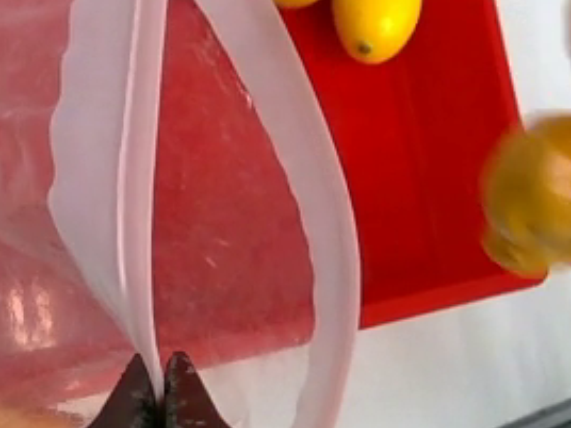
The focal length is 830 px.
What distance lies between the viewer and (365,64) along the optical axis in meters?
0.598

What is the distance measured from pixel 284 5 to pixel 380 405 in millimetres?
270

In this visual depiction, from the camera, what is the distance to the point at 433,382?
1.957 ft

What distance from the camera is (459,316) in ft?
2.049

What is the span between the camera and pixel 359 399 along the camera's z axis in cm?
54.9

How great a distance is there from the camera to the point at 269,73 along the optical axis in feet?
0.435

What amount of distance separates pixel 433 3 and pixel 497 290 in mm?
204

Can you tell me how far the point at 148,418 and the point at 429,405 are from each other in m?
0.506

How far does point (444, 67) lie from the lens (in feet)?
1.957

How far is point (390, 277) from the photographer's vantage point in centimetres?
57.0

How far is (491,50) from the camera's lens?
1.887 ft

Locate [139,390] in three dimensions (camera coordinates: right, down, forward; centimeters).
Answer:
(-2.2, 2.6, 11.9)

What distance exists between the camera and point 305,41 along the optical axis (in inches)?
22.32

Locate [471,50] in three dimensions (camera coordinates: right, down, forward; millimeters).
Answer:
(122, -109, 583)

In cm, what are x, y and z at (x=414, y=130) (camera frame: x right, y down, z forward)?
(8.9, -5.9, 61.2)
